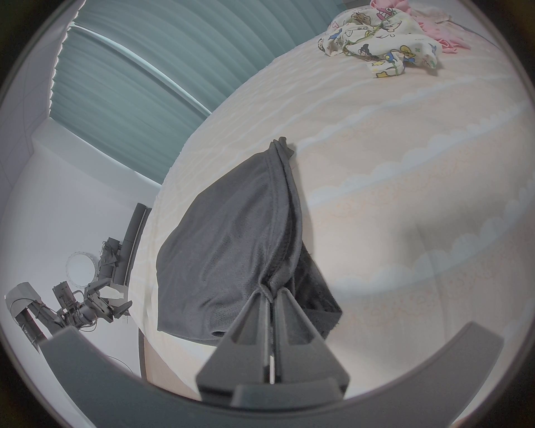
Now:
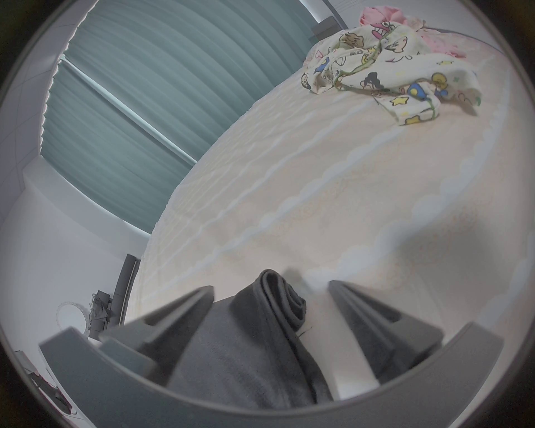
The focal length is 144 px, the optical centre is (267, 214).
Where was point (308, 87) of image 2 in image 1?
[323, 50]
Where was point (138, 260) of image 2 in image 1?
[148, 208]
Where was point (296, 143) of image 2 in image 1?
[304, 88]
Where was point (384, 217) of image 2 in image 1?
[344, 116]
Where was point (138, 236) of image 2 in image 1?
[149, 185]
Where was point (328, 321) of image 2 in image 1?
[307, 161]
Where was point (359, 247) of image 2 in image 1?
[328, 128]
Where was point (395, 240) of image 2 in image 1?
[348, 123]
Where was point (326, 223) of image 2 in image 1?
[312, 122]
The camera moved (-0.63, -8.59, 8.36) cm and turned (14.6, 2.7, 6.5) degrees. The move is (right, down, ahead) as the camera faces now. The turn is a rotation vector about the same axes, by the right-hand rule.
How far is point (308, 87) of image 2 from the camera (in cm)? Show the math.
Match in image 1: (323, 50)
Lens distortion: too large to triangulate
Depth by eye: about 26.0 cm
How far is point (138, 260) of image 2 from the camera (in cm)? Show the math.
Match in image 1: (148, 208)
Lens distortion: too large to triangulate
Depth by eye: about 159.7 cm
